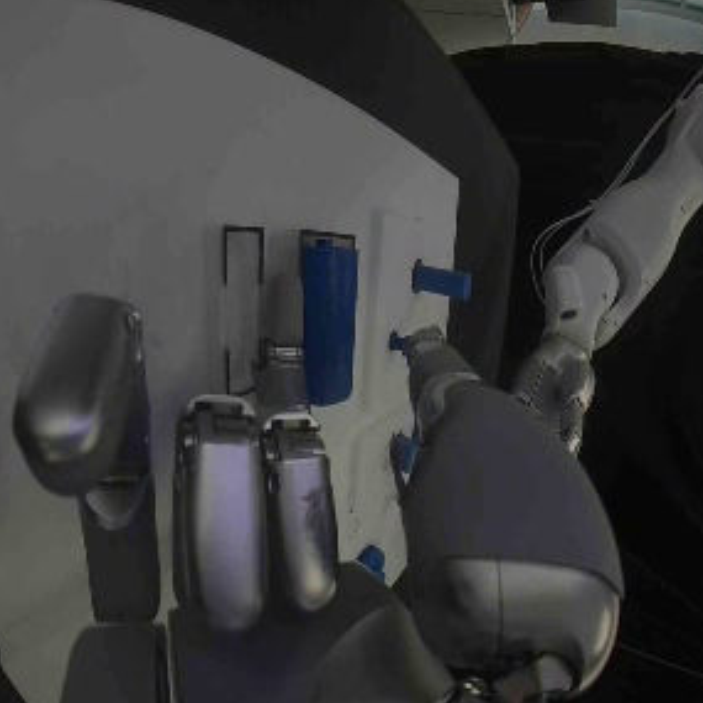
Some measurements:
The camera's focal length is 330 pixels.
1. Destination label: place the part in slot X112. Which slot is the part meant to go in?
Slot X112
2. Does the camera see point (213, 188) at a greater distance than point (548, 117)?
No.
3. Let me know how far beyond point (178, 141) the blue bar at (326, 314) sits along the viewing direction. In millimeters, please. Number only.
40
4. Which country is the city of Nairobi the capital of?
Nairobi is the capital of Kenya.
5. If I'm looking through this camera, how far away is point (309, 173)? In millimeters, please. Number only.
160
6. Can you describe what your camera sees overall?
Metallic robot fingers fill the lower part of the view, reaching over a pale work surface that holds several blue pieces and some dark outlined markings. Another robotic arm and hand, light in colour, is visible on the right against a black background.
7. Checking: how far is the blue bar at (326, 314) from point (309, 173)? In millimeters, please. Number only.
62
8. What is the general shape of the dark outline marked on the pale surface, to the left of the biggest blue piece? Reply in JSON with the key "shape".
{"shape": "rectangle"}
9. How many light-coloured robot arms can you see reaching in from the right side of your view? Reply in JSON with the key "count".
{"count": 1}
